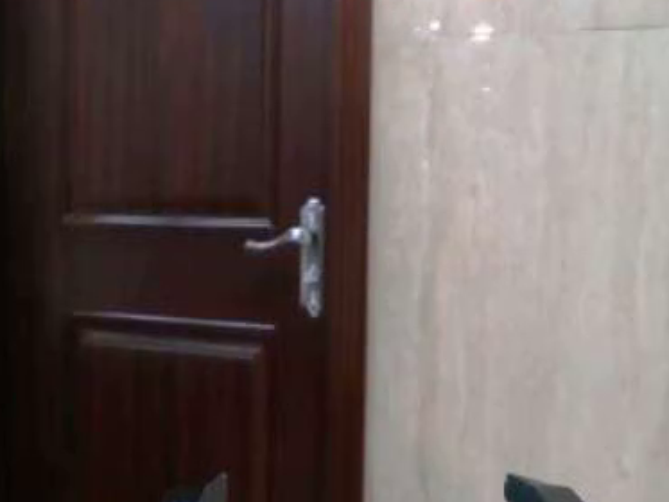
[request] what depth is pixel (585, 119) at
A: 79.3cm
B: 133.2cm
[reply] A
[request] Estimate the distance between the camera and pixel (304, 440).
A: 66.3cm
B: 101.4cm
C: 154.9cm
[reply] B
[request] depth of pixel (160, 427)
A: 108.9cm
B: 193.8cm
[reply] A
